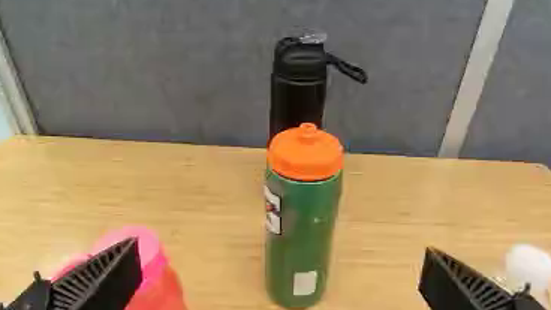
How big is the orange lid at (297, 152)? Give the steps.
Physical size ≈ 6.4 cm
Edges: (268, 152), (342, 152)
Apparent size = 342 − 268 = 74 px
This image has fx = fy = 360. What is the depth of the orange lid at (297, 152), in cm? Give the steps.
Depth = focal length × physical size / apparent size = 360 × 6.4 / 74 = 31.1 cm
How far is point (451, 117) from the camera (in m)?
0.667
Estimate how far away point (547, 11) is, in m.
0.558
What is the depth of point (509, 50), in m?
0.596
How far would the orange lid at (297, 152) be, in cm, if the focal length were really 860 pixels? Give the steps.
Depth = focal length × physical size / apparent size = 860 × 6.4 / 74 = 74.4 cm
